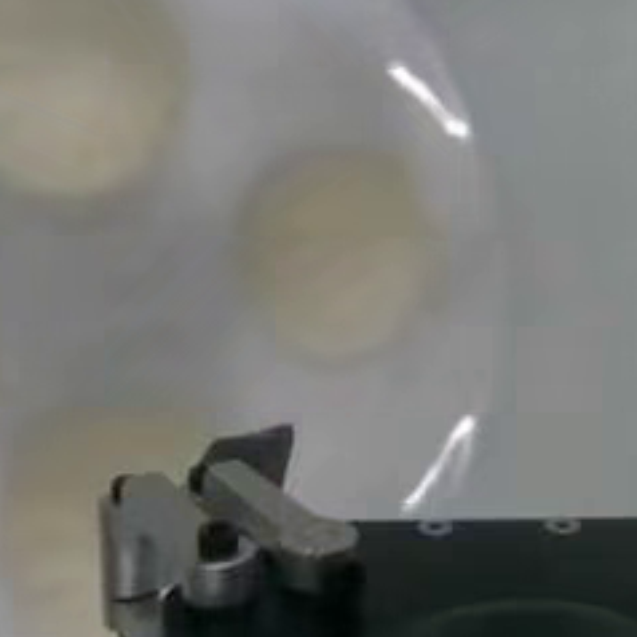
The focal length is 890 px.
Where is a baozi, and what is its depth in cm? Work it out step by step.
Position in the image: (335, 252)
Opposite edges: (306, 162), (372, 349)
Span in the image = √((372 − 306)² + (349 − 162)²) = 198 px
Physical span ≈ 8.1 cm
Depth = focal length × physical span ÷ span in the image = 890 × 8.1 ÷ 198 = 36.4 cm
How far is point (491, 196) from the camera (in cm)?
39.4
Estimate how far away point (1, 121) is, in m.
0.283
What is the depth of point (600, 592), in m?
0.144
